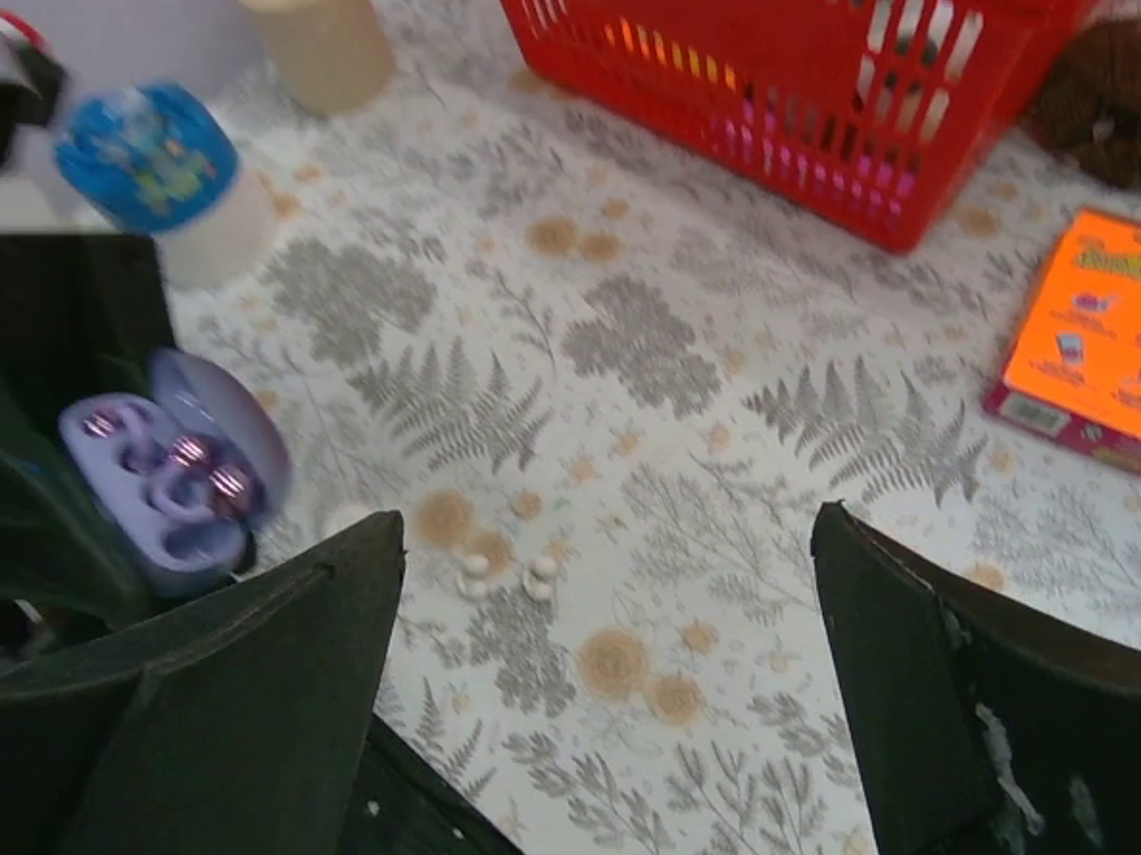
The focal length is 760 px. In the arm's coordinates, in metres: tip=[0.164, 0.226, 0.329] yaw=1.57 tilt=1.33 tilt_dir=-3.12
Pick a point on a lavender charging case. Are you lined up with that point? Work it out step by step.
Lavender charging case: at (198, 398)
Where the gripper would land if lowered vertically: (675, 707)
Error right in the image: about -0.121 m
Error up in the image: about 0.054 m
Image right, in the arm's axes = (cos(yaw), sin(yaw)) = (cos(1.57), sin(1.57)) = (0.001, 1.000)
Image up, in the arm's axes = (-sin(yaw), cos(yaw)) = (-1.000, 0.001)
Move = error right * image right + error up * image up = -0.121 * (0.001, 1.000) + 0.054 * (-1.000, 0.001) = (-0.054, -0.121) m
Goal = tip + move = (0.164, 0.226) + (-0.054, -0.121) = (0.110, 0.105) m
Distance to move = sqrt((-0.054)^2 + (-0.121)^2) = 0.133 m
Lined up (within 0.02 m)? 0.133 >= 0.02, so no
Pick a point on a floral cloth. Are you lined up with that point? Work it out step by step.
Floral cloth: at (531, 331)
Where the gripper would land if lowered vertically: (675, 707)
Error right in the image: about -0.097 m
Error up in the image: about 0.262 m
Image right, in the arm's axes = (cos(yaw), sin(yaw)) = (cos(1.57), sin(1.57)) = (0.001, 1.000)
Image up, in the arm's axes = (-sin(yaw), cos(yaw)) = (-1.000, 0.001)
Move = error right * image right + error up * image up = -0.097 * (0.001, 1.000) + 0.262 * (-1.000, 0.001) = (-0.262, -0.097) m
Goal = tip + move = (0.164, 0.226) + (-0.262, -0.097) = (-0.098, 0.129) m
Distance to move = sqrt((-0.262)^2 + (-0.097)^2) = 0.279 m
Lined up (within 0.02 m)? 0.279 >= 0.02, so no
